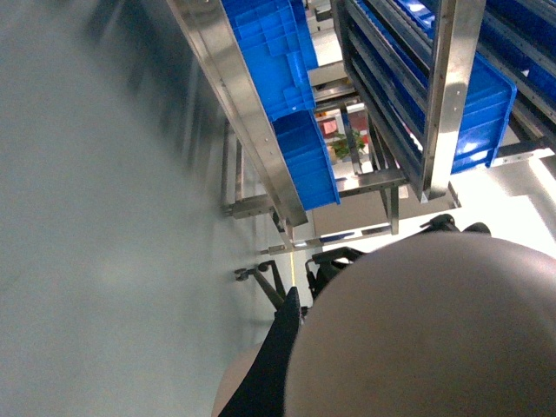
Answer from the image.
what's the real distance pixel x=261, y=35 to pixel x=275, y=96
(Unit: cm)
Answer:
19.1 cm.
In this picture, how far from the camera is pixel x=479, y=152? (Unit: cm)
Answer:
126.6 cm.
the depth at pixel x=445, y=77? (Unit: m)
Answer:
0.924 m.
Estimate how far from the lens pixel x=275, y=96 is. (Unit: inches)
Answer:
40.4 in.
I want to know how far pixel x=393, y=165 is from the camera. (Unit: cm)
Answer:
168.2 cm.
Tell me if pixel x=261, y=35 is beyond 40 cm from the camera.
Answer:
Yes.
